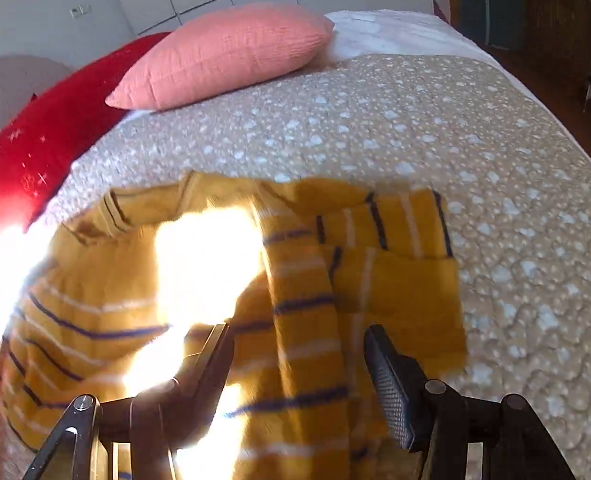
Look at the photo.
<question>What's the camera's distance to the sweater @ (82, 297)?
Options: 39.0 cm | 163.0 cm | 79.8 cm | 19.1 cm</question>
<answer>19.1 cm</answer>
<question>Camera-to-pixel (176, 426) range?
Options: 6.1 cm | 11.4 cm</question>
<answer>6.1 cm</answer>
<question>How far is the striped sleeve @ (303, 287) from me, looking through this camera?
Options: 1.4 cm | 6.5 cm | 3.0 cm | 14.2 cm</question>
<answer>14.2 cm</answer>
<question>Depth to pixel (338, 217), please.
Options: 86.5 cm | 41.8 cm | 20.2 cm | 179.0 cm</question>
<answer>20.2 cm</answer>
<question>I want to know how far the sweater @ (82, 297) is from the beige quilt @ (468, 156).
Options: 75.0 cm | 37.2 cm</question>
<answer>37.2 cm</answer>
<question>Is it pixel (199, 411) or the beige quilt @ (468, 156) that's farther from the camera?
Options: pixel (199, 411) | the beige quilt @ (468, 156)</question>
<answer>the beige quilt @ (468, 156)</answer>
<question>What's the camera depth reading for pixel (237, 323)?
Options: 23.9 cm | 14.0 cm</question>
<answer>14.0 cm</answer>
